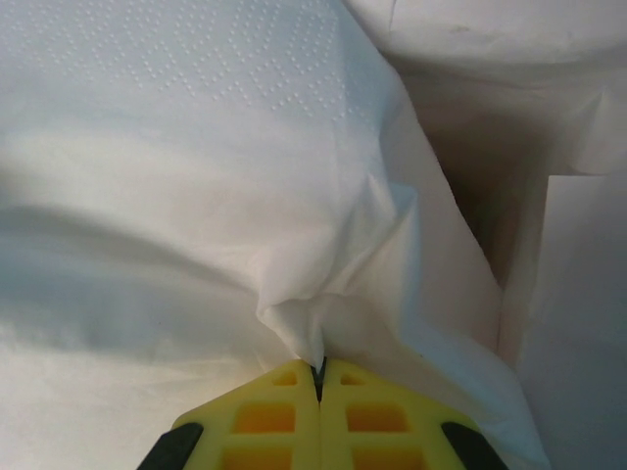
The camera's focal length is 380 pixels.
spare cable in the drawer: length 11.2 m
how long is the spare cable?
The spare cable is 11.2 m long.
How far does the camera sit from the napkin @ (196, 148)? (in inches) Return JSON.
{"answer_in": 4.2}
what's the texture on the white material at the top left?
It has rows of small embossed dots.
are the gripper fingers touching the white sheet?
Yes, they're pinching it.
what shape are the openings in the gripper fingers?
The larger openings are roughly rectangular with slanted outer ends.
